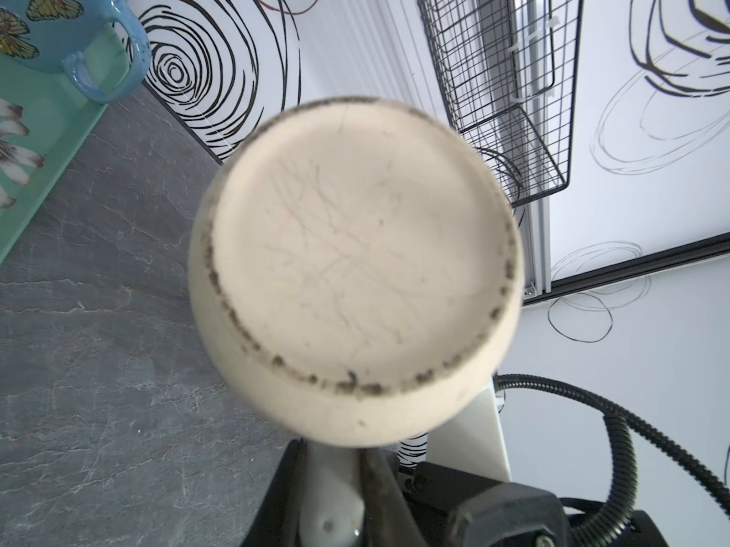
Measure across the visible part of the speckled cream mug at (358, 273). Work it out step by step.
Physical size ≈ 6.6 cm
Edges: (213, 182), (500, 361)
Apparent size = √((500 - 213)² + (361 - 182)²) = 338 px
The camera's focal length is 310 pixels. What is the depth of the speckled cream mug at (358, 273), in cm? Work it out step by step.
Depth = focal length × physical size / apparent size = 310 × 6.6 / 338 = 6.1 cm
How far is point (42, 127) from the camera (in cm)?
25.1
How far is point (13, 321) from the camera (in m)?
0.206
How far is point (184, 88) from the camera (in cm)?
41.3
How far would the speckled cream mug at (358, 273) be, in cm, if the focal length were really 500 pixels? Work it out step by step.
Depth = focal length × physical size / apparent size = 500 × 6.6 / 338 = 9.8 cm
